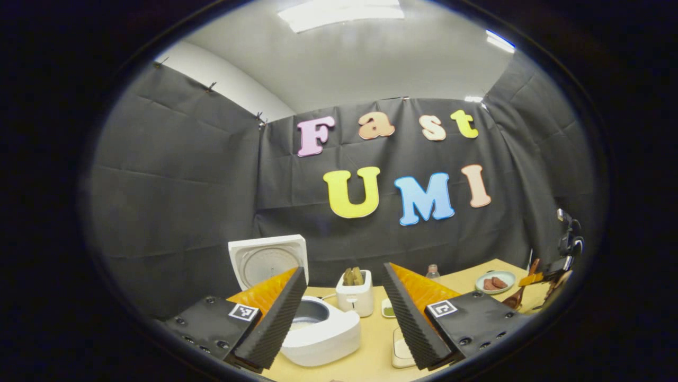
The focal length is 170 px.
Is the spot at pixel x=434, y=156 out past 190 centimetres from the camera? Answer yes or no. no
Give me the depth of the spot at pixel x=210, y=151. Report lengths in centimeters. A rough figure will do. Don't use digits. seventy-nine centimetres
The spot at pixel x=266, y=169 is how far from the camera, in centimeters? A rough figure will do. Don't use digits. one hundred twenty centimetres
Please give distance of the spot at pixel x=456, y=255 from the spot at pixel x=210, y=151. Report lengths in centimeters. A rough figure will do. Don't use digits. one hundred sixty-four centimetres
